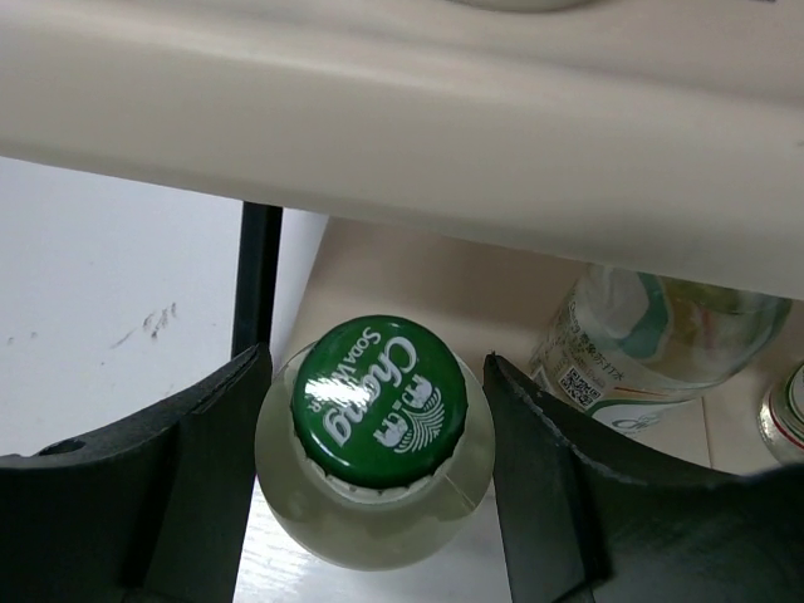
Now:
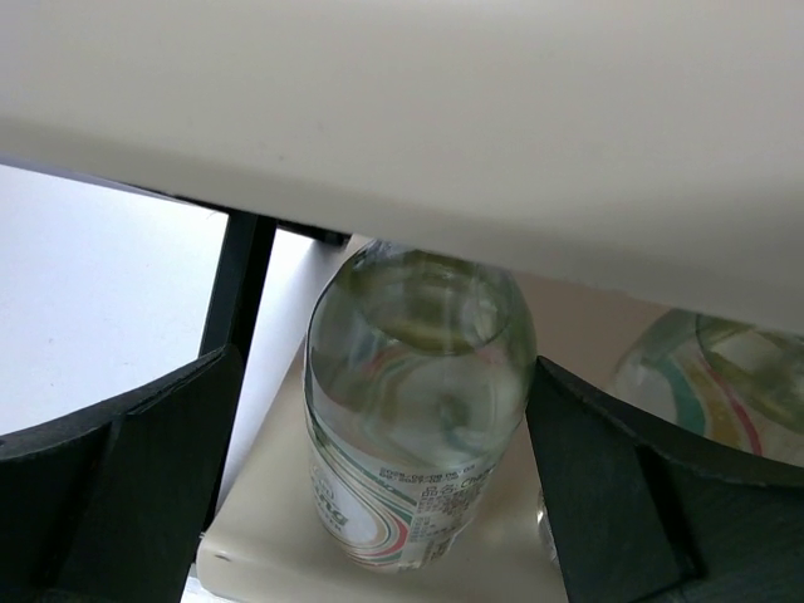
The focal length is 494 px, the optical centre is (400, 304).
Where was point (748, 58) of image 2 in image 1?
[603, 136]
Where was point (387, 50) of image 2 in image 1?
[413, 132]
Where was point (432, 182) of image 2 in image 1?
[440, 199]
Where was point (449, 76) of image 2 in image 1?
[447, 144]
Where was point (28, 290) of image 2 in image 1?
[59, 217]
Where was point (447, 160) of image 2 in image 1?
[448, 187]
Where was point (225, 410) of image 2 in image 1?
on the gripper
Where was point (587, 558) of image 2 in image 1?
on the gripper
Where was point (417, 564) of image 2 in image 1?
hidden
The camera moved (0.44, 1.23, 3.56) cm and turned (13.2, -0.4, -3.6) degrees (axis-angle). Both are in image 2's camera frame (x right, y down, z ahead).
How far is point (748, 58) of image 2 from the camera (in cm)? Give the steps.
Match in image 1: (603, 136)
Lens distortion: small
Without the rotation = (603, 136) rotated by (-13.2, 0.4, 3.6) degrees = (604, 268)
Disparity in y = 268 − 58 = 210 px
Pixels from centre = 268 − 304 = -36 px
Depth = (focal length × move down − pixels from centre × move ahead) / disparity = (494 × 1.23 − (-36) × 3.56) / 210 = (607.62 − (-128.16)) / 210 = 735.78 / 210 = 3.5 cm
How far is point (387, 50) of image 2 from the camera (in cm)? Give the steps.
Match in image 1: (413, 132)
Lens distortion: small
Without the rotation = (413, 132) rotated by (-13.2, 0.4, 3.6) degrees = (422, 253)
Disparity in y = 253 − 50 = 203 px
Pixels from centre = 253 − 304 = -51 px
Depth = (focal length × move down − pixels from centre × move ahead) / disparity = (494 × 1.23 − (-51) × 3.56) / 203 = (607.62 − (-181.56)) / 203 = 789.18 / 203 = 3.9 cm
